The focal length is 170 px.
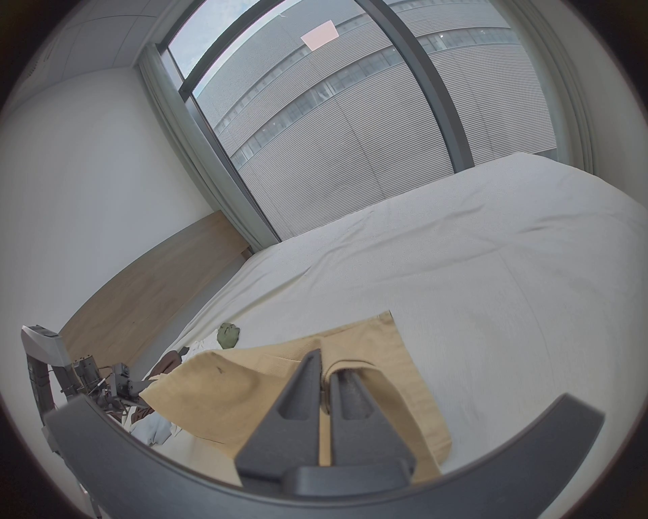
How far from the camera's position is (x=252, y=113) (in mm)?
930

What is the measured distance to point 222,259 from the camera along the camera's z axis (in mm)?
1156

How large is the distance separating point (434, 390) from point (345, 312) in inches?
8.72

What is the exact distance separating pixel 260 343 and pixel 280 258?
55.8 centimetres

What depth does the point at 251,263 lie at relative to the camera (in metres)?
1.191

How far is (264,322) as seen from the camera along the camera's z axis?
18.72 inches

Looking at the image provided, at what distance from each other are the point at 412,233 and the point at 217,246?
1.226m

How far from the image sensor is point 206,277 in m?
1.023

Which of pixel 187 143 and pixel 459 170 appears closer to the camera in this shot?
pixel 459 170

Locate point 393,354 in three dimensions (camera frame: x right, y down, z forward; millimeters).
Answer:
(102, 137, 227)

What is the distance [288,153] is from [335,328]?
111.8 centimetres

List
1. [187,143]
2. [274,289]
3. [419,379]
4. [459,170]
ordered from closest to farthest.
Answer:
[419,379] → [274,289] → [459,170] → [187,143]

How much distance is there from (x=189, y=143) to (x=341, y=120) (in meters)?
1.087

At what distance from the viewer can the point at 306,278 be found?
0.562 metres

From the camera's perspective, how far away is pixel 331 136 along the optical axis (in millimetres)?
910

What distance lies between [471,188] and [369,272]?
1.663 ft

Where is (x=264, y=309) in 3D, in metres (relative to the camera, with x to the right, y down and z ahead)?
(-0.192, 0.159, 0.542)

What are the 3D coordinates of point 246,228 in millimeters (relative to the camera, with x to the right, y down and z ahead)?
(-594, -245, 1271)

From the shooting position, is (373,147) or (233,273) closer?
(373,147)

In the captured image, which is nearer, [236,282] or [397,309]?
[397,309]

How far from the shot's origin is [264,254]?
1185mm

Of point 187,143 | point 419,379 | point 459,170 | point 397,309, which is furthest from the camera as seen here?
point 187,143

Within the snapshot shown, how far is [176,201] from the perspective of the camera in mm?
1021
